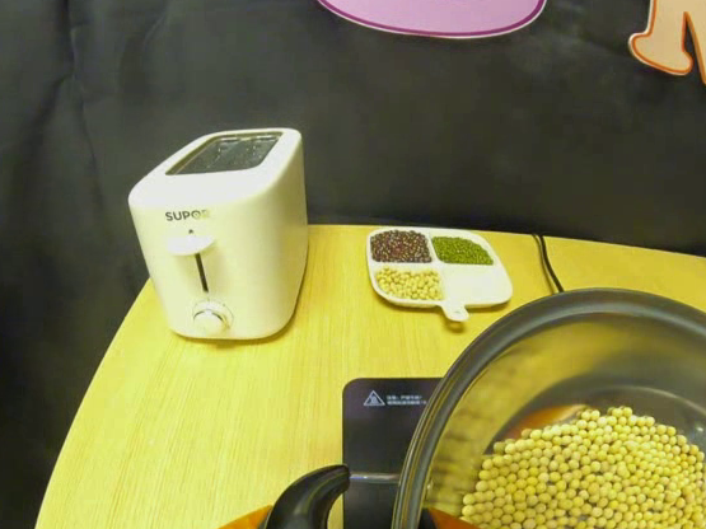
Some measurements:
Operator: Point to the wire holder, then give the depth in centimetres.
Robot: I can't spot any wire holder.
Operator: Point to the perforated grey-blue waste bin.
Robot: I'd need a view that shows the perforated grey-blue waste bin, and this one doesn't.
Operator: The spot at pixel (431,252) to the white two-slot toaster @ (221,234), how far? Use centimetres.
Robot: 24.9 centimeters
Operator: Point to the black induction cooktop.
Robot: (386,398)
